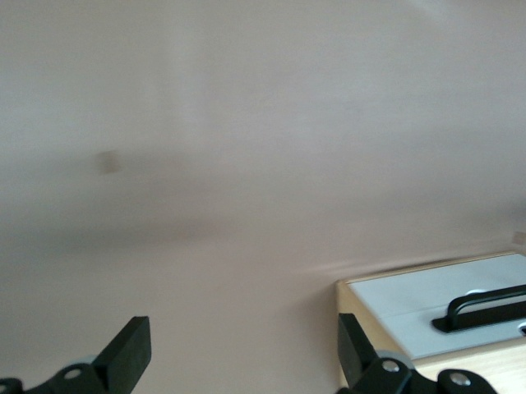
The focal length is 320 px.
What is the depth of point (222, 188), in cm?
46.0
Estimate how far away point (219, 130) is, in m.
0.44
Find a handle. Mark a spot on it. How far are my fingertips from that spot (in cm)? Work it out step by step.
Where the fingertips would meet: pixel (245, 320), depth ≈ 16.4 cm
Handle: pixel (454, 322), depth ≈ 38.2 cm
Forward = object depth − fingertip depth = 38.2 − 16.4 = 21.8 cm
Right of the fingertips ≈ 23.9 cm
Down from the fingertips ≈ 8.5 cm
Total distance = √(forward² + right² + down²) = √(21.8² + 23.9² + 8.5²) = 33.4 cm
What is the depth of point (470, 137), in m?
0.51
